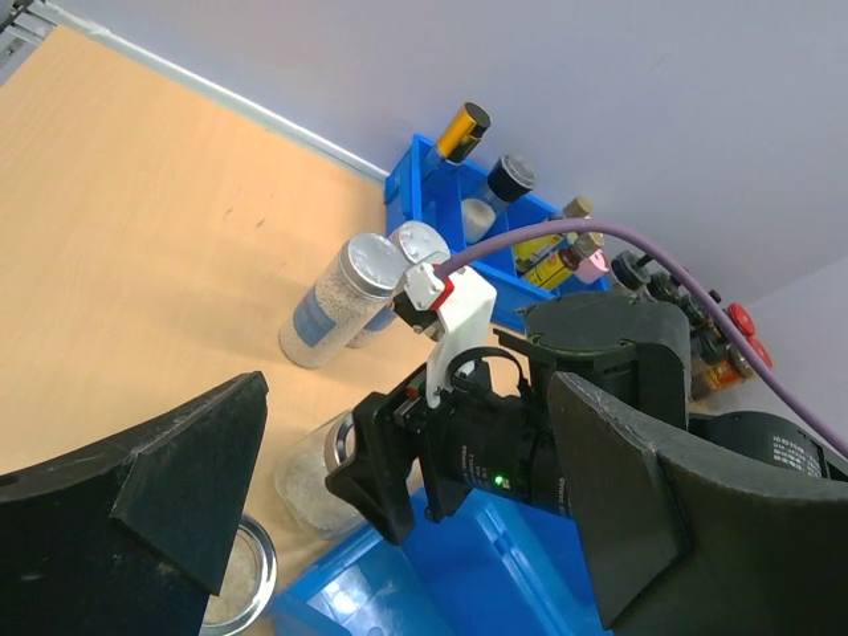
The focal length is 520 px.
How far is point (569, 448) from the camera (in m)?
0.136
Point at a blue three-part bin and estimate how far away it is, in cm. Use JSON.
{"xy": [498, 569], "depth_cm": 39.0}
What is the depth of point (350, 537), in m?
0.403
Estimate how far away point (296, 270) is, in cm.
56.1
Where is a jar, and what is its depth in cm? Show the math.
Position in the image: (349, 294)
Endpoints: (315, 281), (368, 322)
Apparent size = sqrt((368 - 315)^2 + (322 - 281)^2) = 67 px
True size: about 5.6 cm
Distance = focal length * true size / apparent size = 520 * 5.6 / 67 = 43.5 cm
